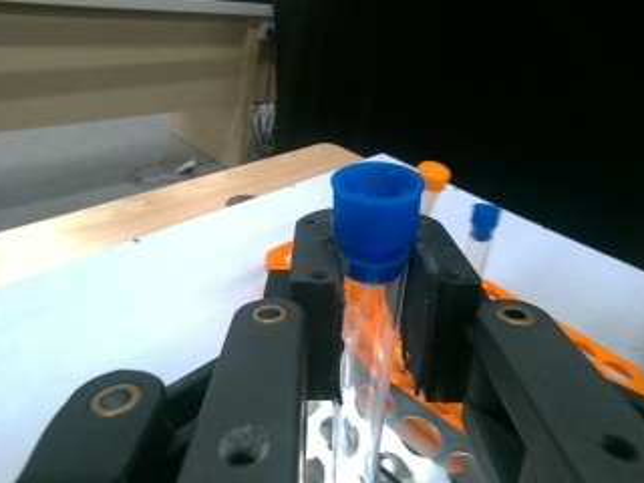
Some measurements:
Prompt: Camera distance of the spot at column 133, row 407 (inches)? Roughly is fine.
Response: Around 2 inches.

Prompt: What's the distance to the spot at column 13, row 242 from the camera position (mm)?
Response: 384 millimetres, roughly.

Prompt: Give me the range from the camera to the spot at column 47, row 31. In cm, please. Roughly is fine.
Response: Its depth is about 125 centimetres.

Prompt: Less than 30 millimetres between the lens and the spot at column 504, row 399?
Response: no

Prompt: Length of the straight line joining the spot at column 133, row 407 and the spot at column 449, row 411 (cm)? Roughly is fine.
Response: approx 22 centimetres

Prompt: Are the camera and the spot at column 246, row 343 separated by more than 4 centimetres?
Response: yes

